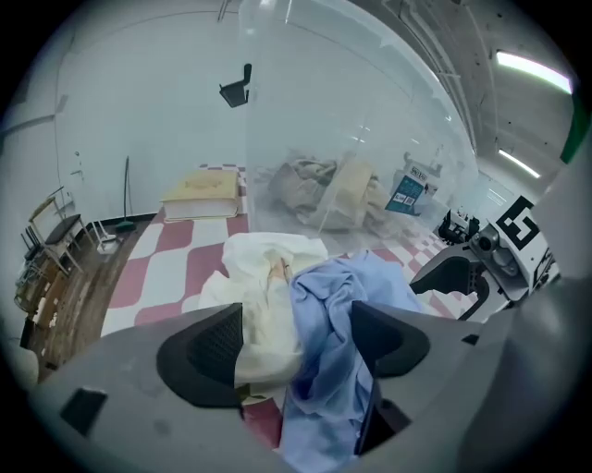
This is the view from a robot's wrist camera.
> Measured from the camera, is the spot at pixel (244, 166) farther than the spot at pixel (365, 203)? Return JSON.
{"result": true}
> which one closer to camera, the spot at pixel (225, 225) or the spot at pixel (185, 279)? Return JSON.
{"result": "spot at pixel (185, 279)"}
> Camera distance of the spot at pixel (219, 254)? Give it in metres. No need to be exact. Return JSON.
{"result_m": 0.20}
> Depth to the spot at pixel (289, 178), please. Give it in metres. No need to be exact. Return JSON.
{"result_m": 0.27}
